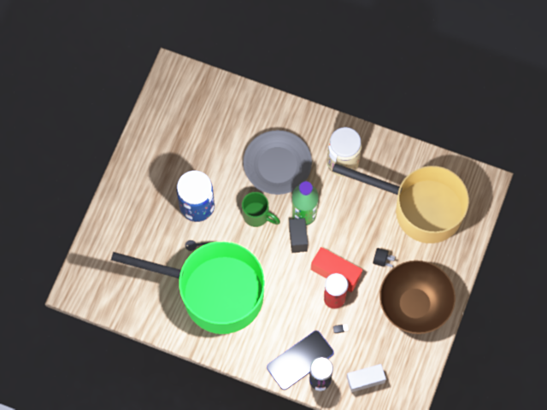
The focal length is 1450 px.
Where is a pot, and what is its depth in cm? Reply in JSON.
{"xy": [215, 285], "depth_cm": 350.0}
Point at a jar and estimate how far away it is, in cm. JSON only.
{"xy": [344, 149], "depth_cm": 345.9}
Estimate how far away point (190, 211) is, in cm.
347.5
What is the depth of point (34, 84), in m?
4.511
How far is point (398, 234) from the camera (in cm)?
354.4
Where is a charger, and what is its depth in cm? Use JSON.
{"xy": [382, 258], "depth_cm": 348.1}
